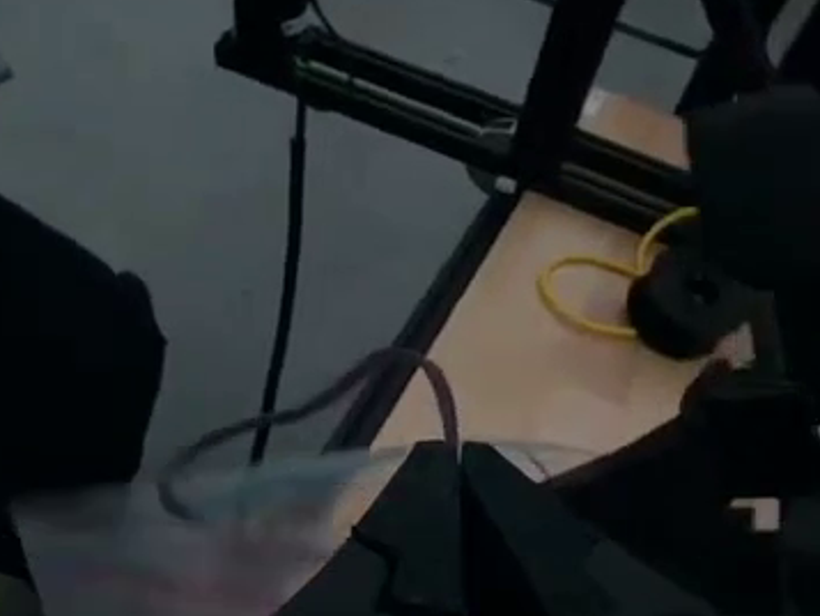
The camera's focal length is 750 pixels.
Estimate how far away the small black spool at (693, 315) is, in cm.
45.3
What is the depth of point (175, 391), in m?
1.281
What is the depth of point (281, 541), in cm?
36.6
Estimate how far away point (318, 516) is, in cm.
37.5
